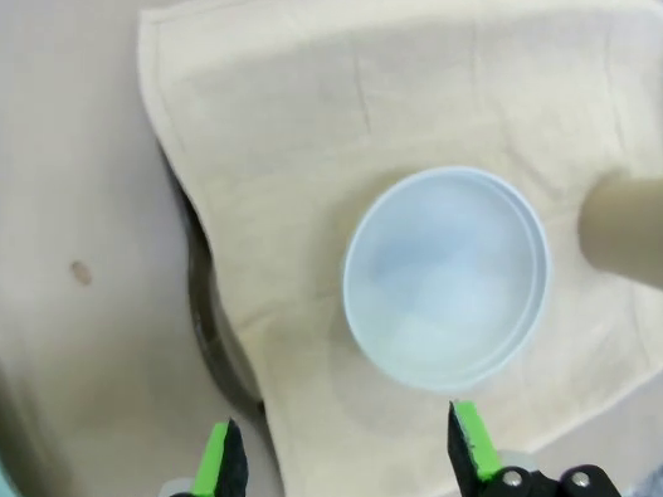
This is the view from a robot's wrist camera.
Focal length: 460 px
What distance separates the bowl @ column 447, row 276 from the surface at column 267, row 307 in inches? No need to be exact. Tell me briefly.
4 inches or so.
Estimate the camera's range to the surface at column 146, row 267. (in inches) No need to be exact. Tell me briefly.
Roughly 9 inches from the viewpoint.
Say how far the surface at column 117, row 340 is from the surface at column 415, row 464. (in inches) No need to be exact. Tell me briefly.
8 inches or so.
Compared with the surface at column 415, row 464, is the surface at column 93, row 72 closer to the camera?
Yes
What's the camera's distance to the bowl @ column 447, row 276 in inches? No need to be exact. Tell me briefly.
That's 11 inches.
